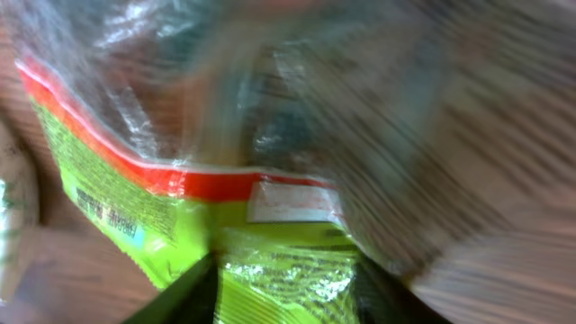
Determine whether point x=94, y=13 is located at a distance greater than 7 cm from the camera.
yes
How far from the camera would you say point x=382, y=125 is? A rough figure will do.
8 cm
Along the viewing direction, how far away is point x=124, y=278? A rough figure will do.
19 cm
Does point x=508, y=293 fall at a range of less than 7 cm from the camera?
no
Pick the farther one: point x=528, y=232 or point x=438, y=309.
point x=438, y=309
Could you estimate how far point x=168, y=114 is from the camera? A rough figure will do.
10 cm
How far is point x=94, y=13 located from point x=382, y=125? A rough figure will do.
9 cm
